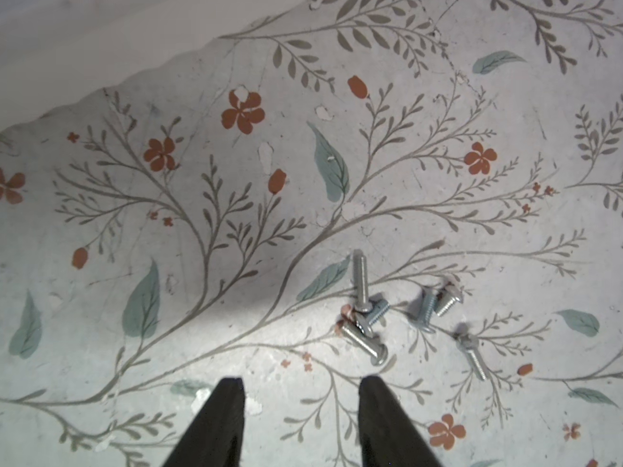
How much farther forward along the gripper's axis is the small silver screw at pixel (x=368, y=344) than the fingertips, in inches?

About 1.4 in, forward only.

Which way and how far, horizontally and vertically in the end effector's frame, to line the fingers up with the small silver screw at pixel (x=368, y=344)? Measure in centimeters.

Shift 2.5 cm to the right and 2.1 cm down.

